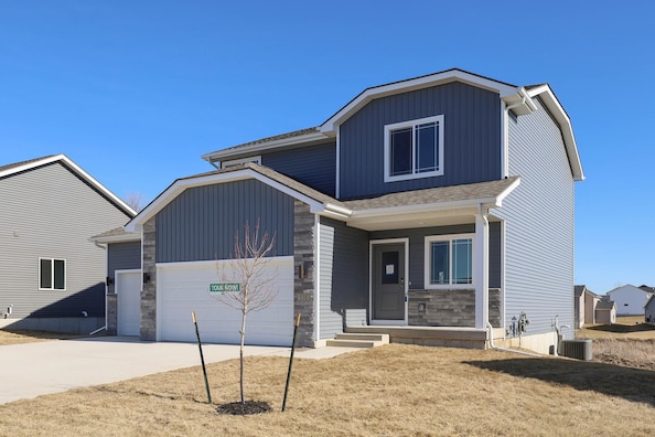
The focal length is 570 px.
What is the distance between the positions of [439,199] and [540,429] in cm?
720

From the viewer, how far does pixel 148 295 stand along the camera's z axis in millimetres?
16723

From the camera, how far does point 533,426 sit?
6.59 m

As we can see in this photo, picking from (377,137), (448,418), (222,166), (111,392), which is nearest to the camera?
(448,418)

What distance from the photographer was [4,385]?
9392 millimetres

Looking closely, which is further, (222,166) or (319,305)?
(222,166)

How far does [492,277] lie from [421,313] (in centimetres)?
204

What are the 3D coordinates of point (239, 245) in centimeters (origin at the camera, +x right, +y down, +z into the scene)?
(-228, 70, 1480)

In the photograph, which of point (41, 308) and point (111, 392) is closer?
point (111, 392)

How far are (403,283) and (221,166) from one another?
864cm

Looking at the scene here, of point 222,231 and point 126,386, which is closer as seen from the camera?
point 126,386

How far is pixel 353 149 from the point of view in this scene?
1630cm

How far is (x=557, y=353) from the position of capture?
1799 cm

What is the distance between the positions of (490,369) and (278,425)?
15.6ft

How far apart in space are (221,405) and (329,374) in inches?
102

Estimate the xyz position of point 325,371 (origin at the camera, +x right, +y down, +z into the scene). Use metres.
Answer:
(-0.03, 2.72, 10.16)

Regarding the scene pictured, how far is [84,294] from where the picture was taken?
25.2 metres

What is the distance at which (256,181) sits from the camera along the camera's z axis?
1482cm

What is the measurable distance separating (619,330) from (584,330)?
377 inches

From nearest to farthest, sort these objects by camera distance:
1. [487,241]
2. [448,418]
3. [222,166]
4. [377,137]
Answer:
[448,418]
[487,241]
[377,137]
[222,166]

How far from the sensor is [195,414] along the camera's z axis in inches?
286

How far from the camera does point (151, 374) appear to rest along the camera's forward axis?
10181mm

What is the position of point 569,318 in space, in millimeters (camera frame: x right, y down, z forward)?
(8645, 3562, 20253)
